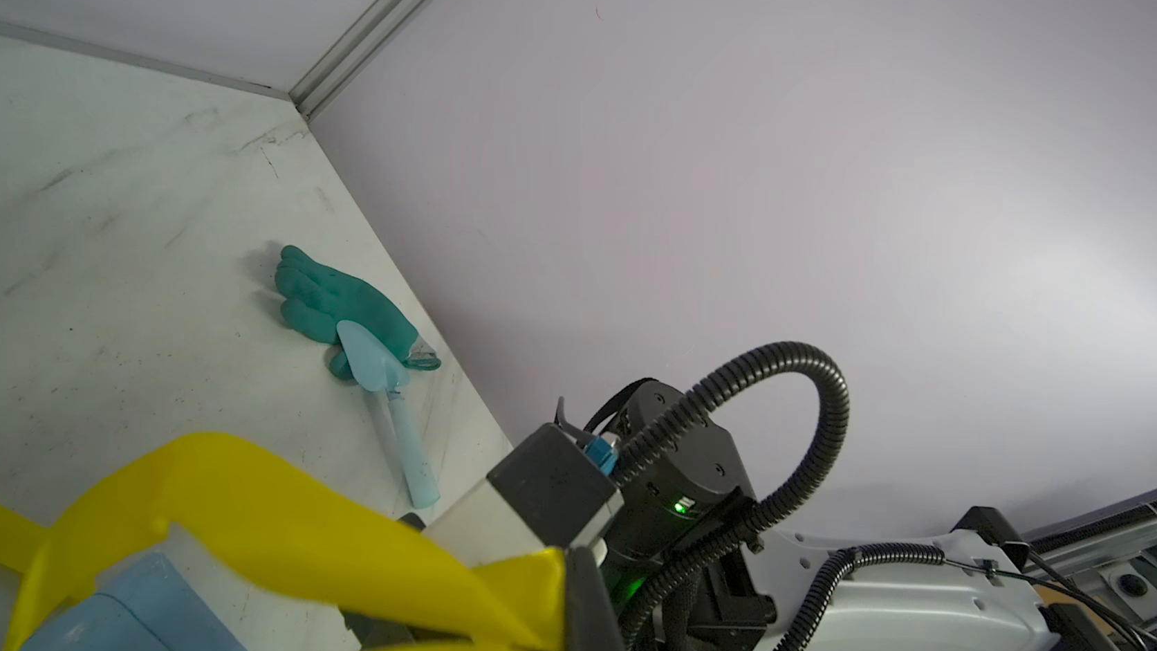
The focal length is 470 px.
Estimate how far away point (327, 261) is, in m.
0.521
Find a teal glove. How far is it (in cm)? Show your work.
Position in the image: (330, 297)
Opposite edges: (274, 278), (440, 361)
Size in the image = √((440 − 274)² + (361 − 278)²) = 186 px
Real size ≈ 20.4 cm
Distance = focal length × real size ÷ size in the image = 470 × 20.4 ÷ 186 = 51.5 cm
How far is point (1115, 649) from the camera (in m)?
0.262
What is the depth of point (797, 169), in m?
0.577
